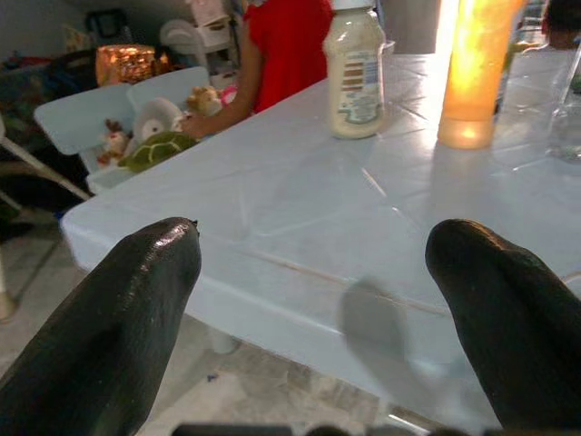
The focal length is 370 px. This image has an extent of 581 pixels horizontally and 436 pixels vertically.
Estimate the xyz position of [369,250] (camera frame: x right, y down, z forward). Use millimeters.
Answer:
(45, 20, 224)

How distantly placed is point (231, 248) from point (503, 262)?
0.18 meters

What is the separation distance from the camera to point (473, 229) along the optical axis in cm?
8.8

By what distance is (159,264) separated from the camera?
75mm

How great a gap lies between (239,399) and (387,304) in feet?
2.73

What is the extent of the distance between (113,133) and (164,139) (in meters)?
0.36

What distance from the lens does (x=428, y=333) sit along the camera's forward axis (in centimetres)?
17.0

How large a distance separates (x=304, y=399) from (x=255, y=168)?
2.353 ft

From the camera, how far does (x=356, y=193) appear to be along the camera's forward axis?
288 mm

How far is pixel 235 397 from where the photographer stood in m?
0.90

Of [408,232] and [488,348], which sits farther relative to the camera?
[408,232]

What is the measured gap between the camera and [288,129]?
1.424 feet

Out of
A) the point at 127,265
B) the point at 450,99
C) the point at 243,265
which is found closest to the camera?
the point at 127,265

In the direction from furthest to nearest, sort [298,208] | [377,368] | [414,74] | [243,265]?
[414,74], [298,208], [243,265], [377,368]

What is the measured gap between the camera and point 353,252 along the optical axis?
22.4cm

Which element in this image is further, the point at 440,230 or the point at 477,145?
the point at 477,145

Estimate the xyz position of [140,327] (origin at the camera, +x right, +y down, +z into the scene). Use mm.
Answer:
(-27, 19, 65)

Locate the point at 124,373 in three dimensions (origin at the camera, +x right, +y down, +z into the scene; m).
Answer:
(-0.028, 0.026, 0.061)

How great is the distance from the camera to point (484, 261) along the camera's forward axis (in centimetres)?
7.8

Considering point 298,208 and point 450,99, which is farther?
point 450,99

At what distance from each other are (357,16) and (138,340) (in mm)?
345

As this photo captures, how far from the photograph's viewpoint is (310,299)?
193 mm

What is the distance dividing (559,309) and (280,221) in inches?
8.05
